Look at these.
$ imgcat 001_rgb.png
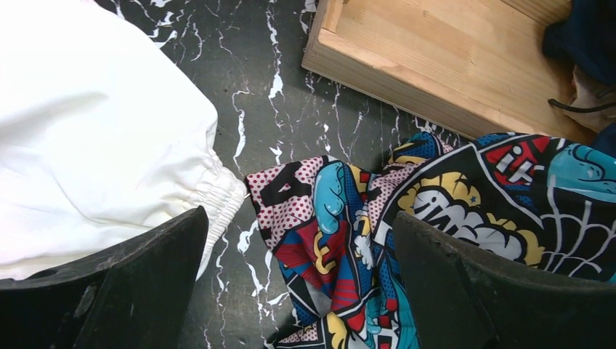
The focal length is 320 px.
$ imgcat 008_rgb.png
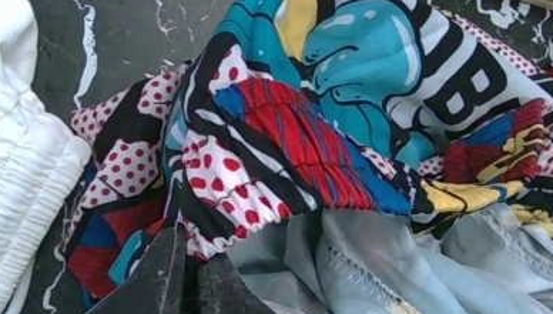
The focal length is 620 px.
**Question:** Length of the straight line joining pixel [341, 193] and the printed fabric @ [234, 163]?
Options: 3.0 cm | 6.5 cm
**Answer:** 3.0 cm

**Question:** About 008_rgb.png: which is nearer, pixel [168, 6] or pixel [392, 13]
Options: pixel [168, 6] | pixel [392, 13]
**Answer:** pixel [392, 13]

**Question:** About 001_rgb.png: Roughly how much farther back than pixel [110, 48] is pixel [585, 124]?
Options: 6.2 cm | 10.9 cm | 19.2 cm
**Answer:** 19.2 cm

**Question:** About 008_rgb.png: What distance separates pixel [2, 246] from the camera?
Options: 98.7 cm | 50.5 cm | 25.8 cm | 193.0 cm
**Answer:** 25.8 cm

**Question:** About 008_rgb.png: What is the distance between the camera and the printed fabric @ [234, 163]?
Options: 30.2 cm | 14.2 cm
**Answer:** 14.2 cm

